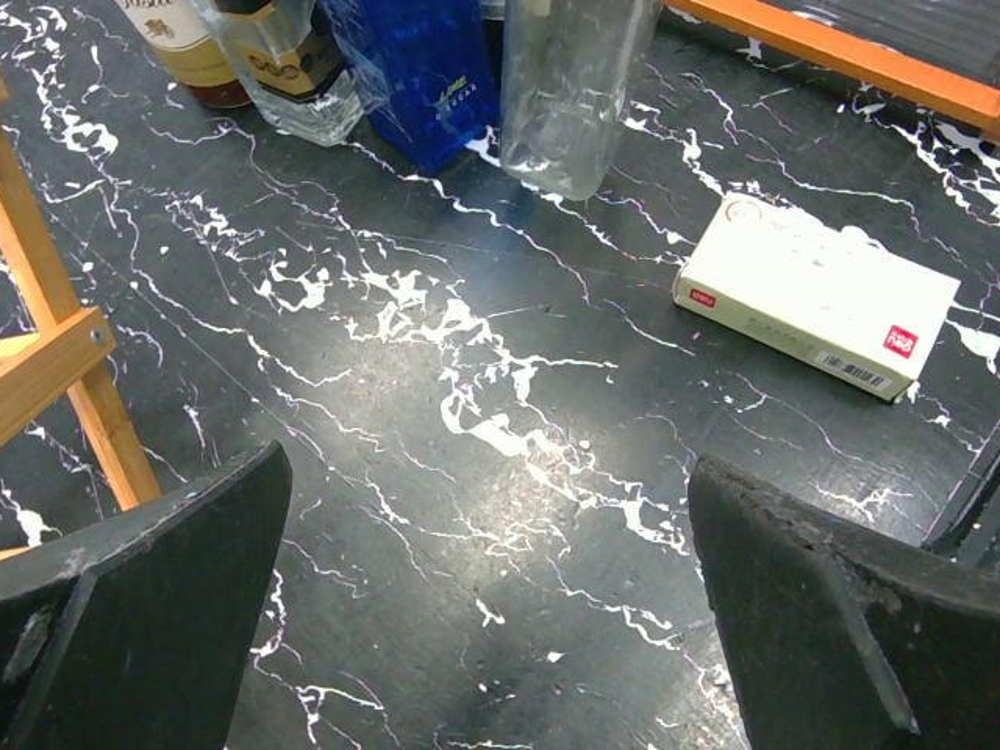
the blue bottle depth value ... 32 centimetres
the blue bottle lateral displacement ... left 4 centimetres
